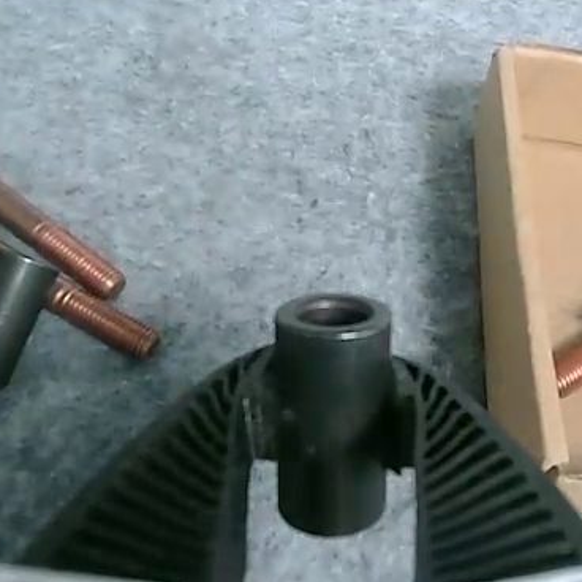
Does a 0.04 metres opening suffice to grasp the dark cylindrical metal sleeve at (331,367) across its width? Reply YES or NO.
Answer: YES
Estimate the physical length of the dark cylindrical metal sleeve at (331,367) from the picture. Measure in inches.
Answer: 1.5 inches end to end.
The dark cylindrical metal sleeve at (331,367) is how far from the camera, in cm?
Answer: It's 11.0 centimetres away.
